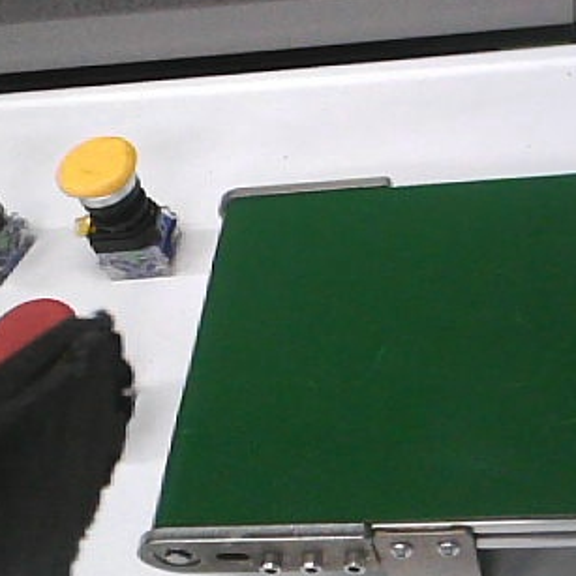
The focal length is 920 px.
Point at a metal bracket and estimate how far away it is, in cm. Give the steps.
Location: (434, 571)
Opposite edges: (386, 570), (479, 568)
Size in pixels = sqrt((479 - 386)^2 + (570 - 568)^2) = 93 px
Real size ≈ 3.3 cm
Depth = focal length * real size / size in pixels = 920 * 3.3 / 93 = 32.6 cm
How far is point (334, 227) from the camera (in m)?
0.40
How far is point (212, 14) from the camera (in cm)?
55.5
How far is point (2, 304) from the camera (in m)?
0.48
